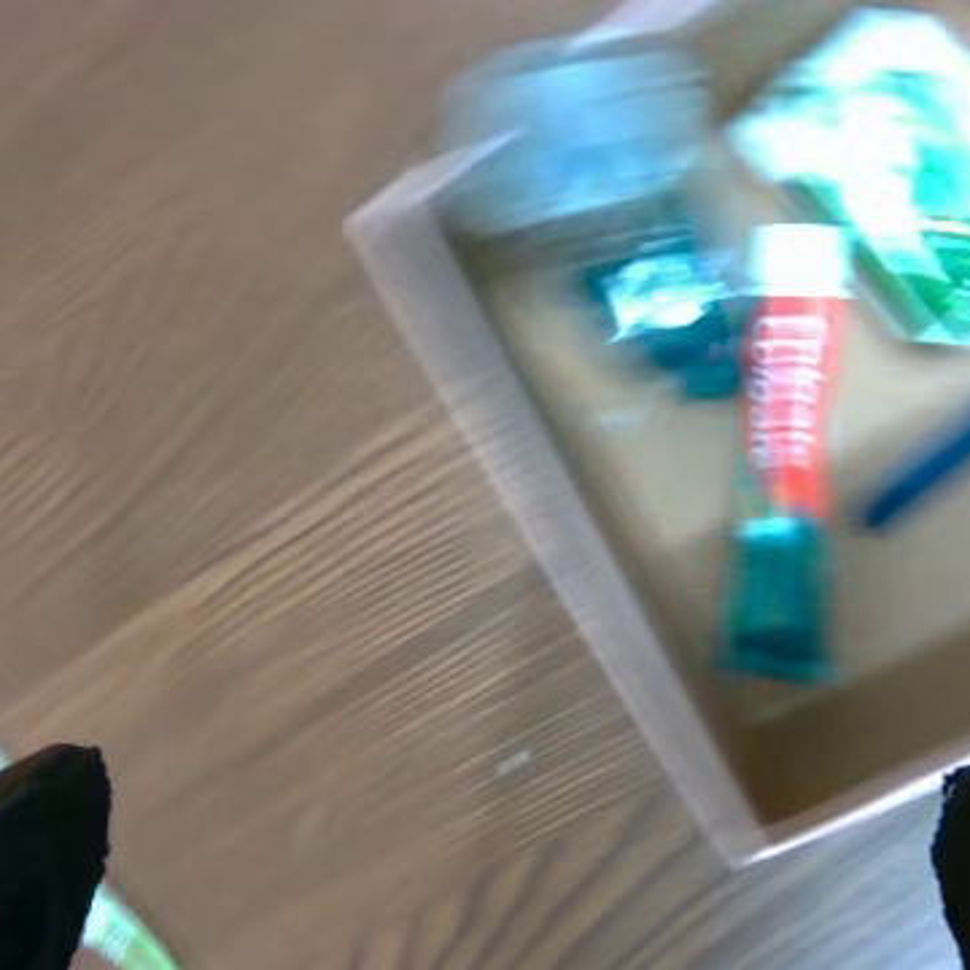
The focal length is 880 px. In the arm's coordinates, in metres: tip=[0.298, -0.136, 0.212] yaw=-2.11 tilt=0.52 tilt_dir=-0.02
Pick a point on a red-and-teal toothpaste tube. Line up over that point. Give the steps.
Red-and-teal toothpaste tube: at (798, 260)
Where the gripper would land: (683, 580)
Offset right in the image ≈ 0.037 m
Offset up in the image ≈ 0.107 m
Image right, in the arm's axes = (cos(yaw), sin(yaw)) = (cos(-2.11), sin(-2.11)) = (-0.513, -0.858)
Image up, in the arm's axes = (-sin(yaw), cos(yaw)) = (0.858, -0.513)
Move = offset right × image right + offset up × image up = 0.037 × (-0.513, -0.858) + 0.107 × (0.858, -0.513) = (0.073, -0.087) m
New position = tip + move = (0.298, -0.136) + (0.073, -0.087) = (0.371, -0.223) m
Distance to move = √(0.073² + (-0.087)²) = 0.114 m
Lined up before the move (within 0.02 m)? 0.114 ≥ 0.02, so no
